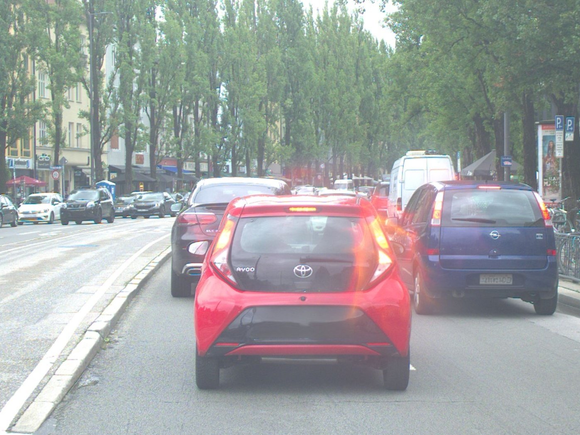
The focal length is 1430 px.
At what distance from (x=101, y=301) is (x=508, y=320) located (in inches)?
193

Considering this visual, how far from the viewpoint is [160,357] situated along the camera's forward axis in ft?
42.6

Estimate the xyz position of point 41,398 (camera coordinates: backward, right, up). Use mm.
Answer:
(-10077, -1758, -1272)

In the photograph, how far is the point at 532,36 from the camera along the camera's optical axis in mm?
36917

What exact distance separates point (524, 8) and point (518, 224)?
71.2ft

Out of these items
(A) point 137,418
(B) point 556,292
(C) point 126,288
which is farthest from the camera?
(C) point 126,288

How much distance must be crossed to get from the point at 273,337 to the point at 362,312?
26.4 inches

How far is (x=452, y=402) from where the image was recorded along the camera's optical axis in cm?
1034

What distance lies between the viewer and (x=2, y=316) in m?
15.6

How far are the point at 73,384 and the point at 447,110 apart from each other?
201 ft

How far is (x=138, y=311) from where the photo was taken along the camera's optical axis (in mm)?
17130

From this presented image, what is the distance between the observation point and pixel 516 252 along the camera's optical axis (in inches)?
638

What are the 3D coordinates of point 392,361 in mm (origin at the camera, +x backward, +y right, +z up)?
(-10388, 747, -1037)

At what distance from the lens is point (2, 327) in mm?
14725

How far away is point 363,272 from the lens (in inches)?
405

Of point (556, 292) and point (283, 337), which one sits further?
point (556, 292)

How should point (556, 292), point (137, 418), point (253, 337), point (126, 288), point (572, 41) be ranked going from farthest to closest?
1. point (572, 41)
2. point (126, 288)
3. point (556, 292)
4. point (253, 337)
5. point (137, 418)

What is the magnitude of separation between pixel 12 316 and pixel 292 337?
20.2ft

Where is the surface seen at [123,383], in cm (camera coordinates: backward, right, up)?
(-1129, -132, -131)

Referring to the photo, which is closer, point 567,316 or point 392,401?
point 392,401

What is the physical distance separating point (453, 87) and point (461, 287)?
143 feet

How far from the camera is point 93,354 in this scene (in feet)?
40.7

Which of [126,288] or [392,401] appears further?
[126,288]
